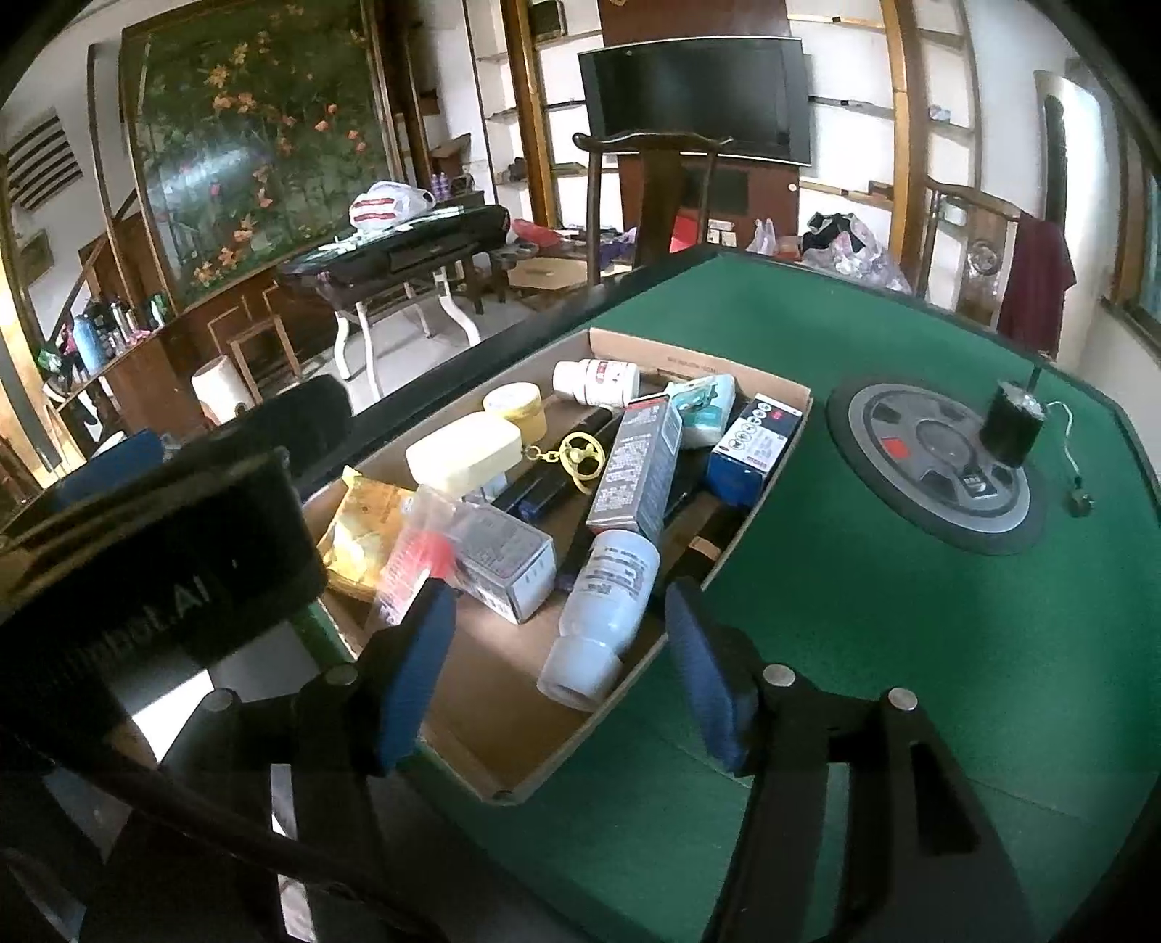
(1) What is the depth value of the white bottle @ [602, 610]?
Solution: ~166 millimetres.
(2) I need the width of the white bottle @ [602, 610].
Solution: ~30 millimetres.
